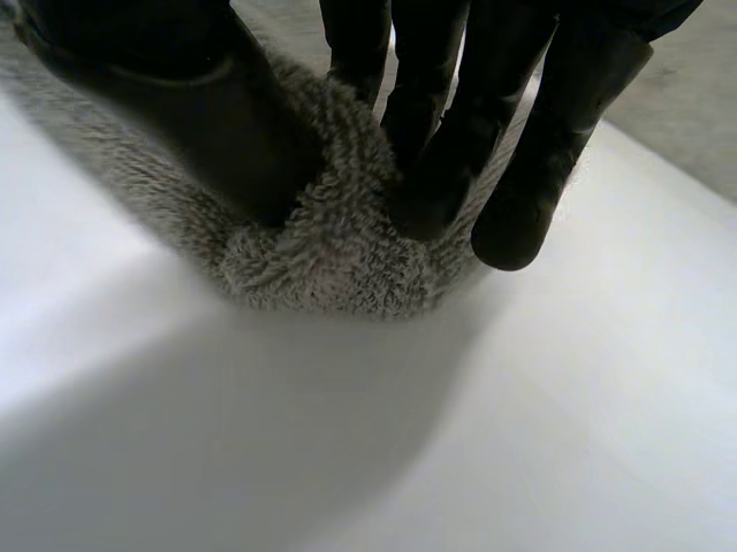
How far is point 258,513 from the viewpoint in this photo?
93 millimetres

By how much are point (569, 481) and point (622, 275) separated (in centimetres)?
14.8

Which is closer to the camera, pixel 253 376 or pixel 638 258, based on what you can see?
pixel 253 376

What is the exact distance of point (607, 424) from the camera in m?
0.150

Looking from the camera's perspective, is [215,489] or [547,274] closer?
[215,489]

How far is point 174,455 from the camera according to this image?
0.312 ft

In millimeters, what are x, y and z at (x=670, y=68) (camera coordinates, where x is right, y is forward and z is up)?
(359, 526, 239)

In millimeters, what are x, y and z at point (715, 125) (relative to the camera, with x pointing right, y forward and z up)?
(406, 519, 169)

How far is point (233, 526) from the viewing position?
9.0cm

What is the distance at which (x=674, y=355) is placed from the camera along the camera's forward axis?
0.199 meters

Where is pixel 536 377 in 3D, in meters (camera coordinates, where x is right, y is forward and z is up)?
(0.057, 0.151, -0.035)

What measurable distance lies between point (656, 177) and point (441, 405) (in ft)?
1.497

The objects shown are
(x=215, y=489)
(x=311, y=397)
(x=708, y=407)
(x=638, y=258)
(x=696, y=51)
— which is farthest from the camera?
(x=696, y=51)

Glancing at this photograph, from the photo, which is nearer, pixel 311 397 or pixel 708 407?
pixel 311 397

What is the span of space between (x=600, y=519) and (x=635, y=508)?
1.6 cm

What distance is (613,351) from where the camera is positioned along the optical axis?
0.598ft

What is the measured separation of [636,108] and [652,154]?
0.062 m

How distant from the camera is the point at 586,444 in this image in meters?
0.140

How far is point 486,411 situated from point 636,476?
0.053 metres

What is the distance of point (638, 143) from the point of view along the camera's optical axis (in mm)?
566

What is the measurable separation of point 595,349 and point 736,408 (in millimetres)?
71

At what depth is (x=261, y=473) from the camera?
0.324 feet

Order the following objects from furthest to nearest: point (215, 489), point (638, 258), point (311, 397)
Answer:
1. point (638, 258)
2. point (311, 397)
3. point (215, 489)
